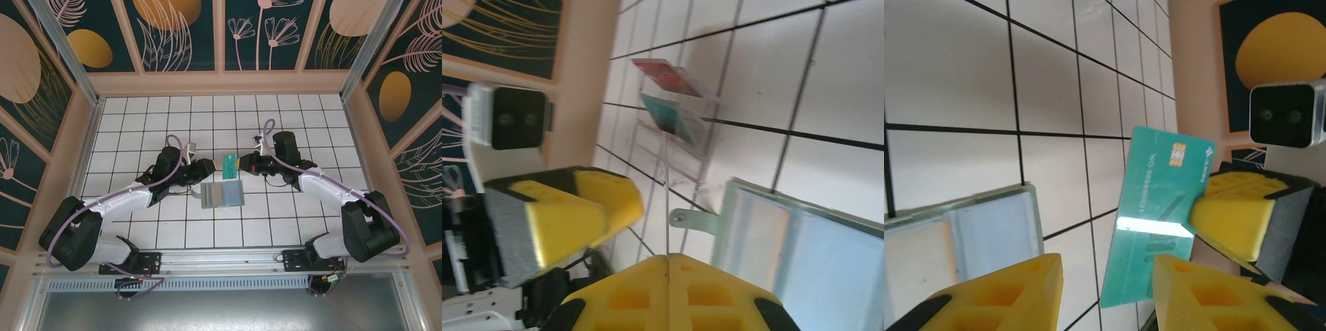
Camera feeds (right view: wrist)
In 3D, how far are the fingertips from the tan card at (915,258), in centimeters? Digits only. 13.3
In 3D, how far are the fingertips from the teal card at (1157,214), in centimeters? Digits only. 4.6
